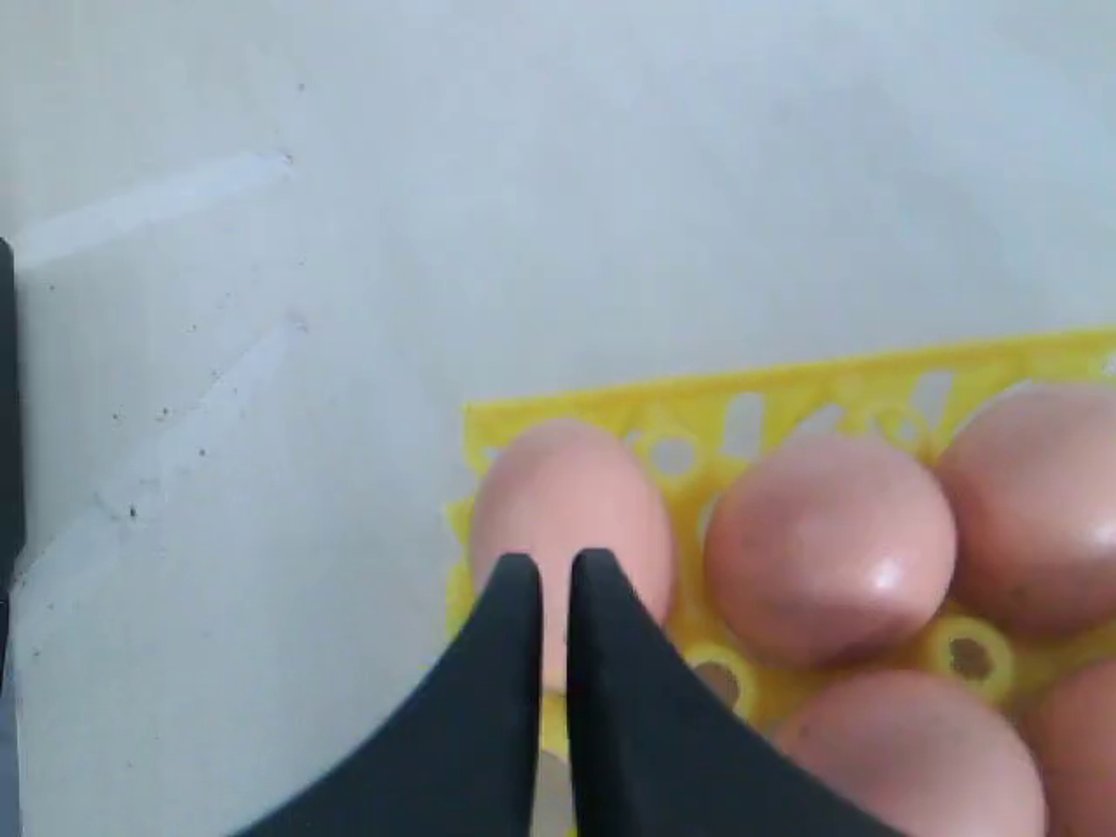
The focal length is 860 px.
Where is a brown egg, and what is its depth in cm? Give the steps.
Location: (830, 539)
Edges: (705, 550), (954, 550)
Apparent span = 954 - 705 = 249 px
Actual span ≈ 4.5 cm
Distance from the camera = focal length · actual span / apparent span = 860 · 4.5 / 249 = 15.5 cm
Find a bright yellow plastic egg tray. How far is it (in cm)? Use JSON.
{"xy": [694, 428], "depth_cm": 24.1}
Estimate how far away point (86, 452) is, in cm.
25.5
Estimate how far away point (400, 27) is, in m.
0.349
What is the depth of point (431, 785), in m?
0.067
